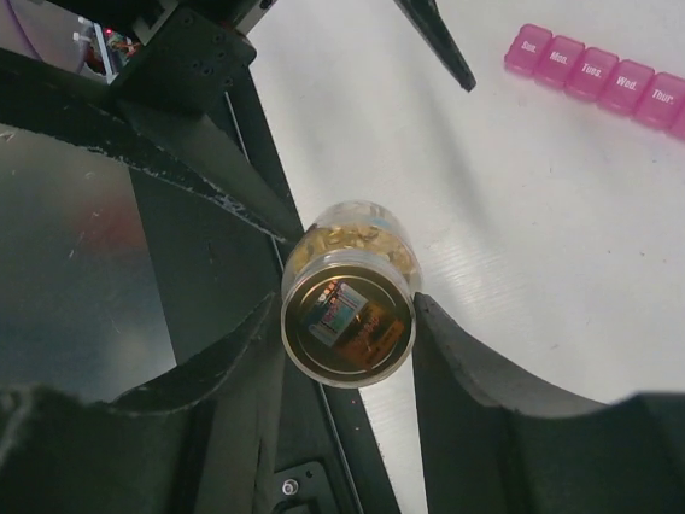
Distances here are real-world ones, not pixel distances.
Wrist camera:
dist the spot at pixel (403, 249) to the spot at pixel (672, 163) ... 33 centimeters
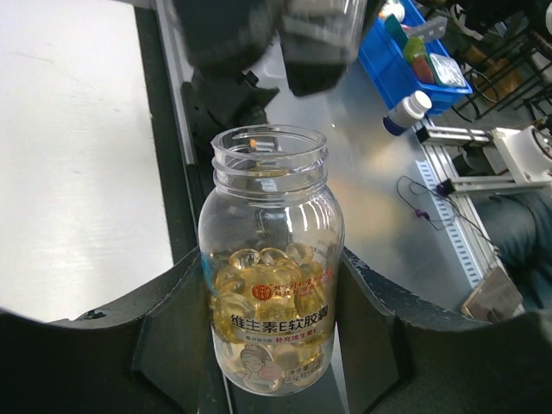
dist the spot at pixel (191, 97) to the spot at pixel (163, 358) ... 46 centimeters
